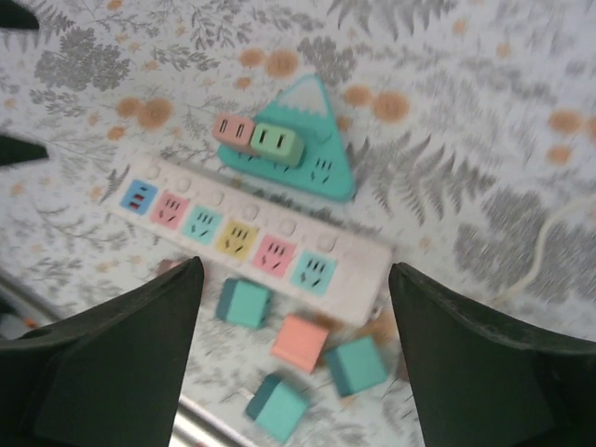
the long white power strip at (247, 238) left/right of gripper: Left
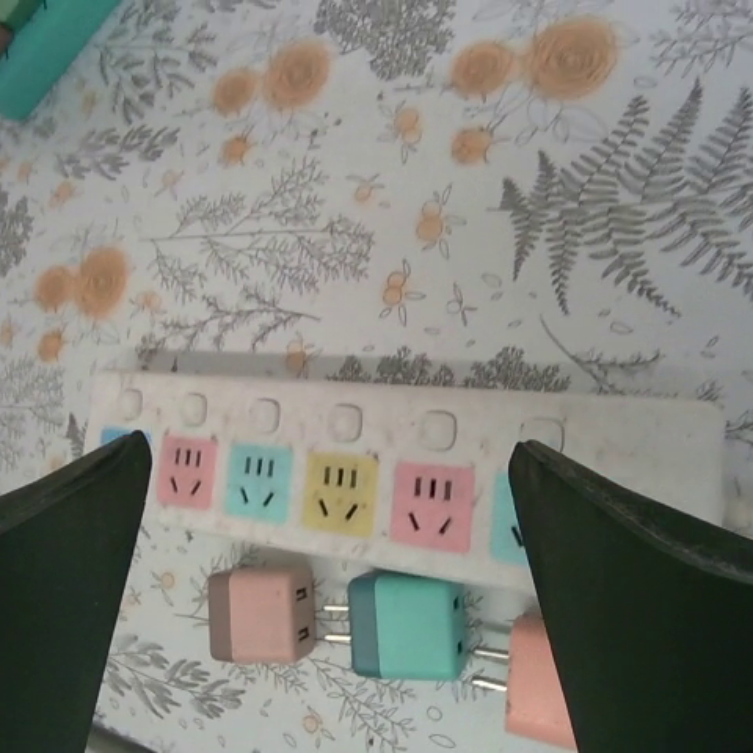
the teal plug at (408, 623) left/right of gripper: Right
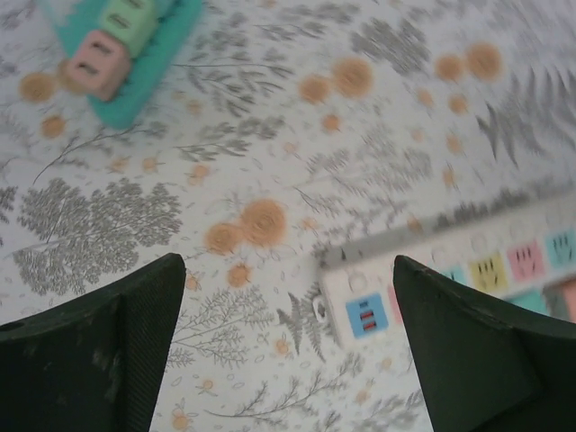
the pink plug at (94, 65) left/right of gripper: Left
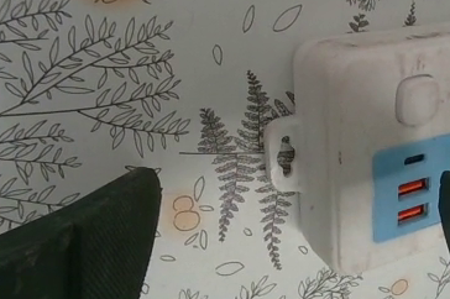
the socket strip at (360, 131) left/right of gripper: Right
